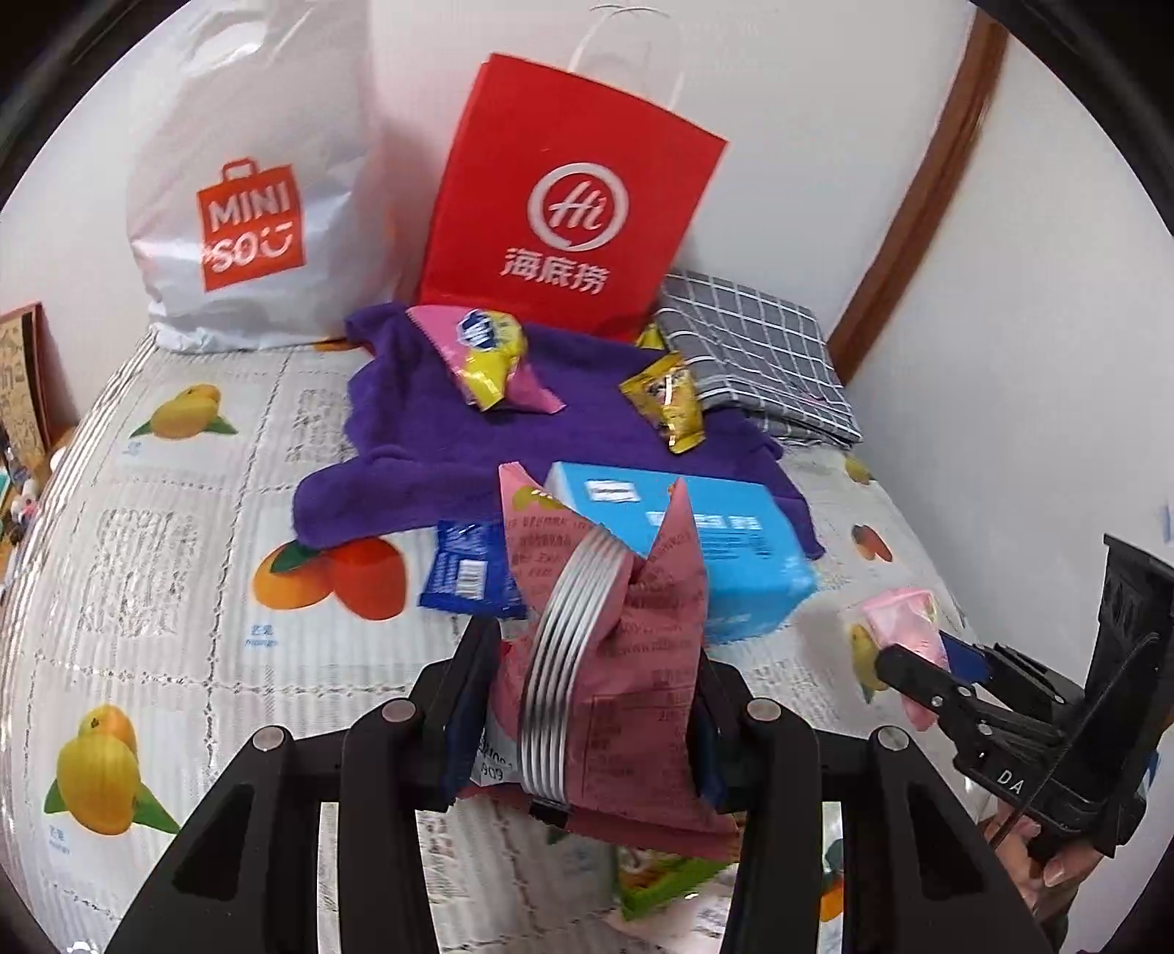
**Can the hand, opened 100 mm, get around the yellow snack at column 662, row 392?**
Yes

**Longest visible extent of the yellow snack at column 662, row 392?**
82 mm end to end.

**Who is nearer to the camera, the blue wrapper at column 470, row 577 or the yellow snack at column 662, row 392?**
I'd say the blue wrapper.

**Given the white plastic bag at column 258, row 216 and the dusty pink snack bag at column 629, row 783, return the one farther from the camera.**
My answer is the white plastic bag.

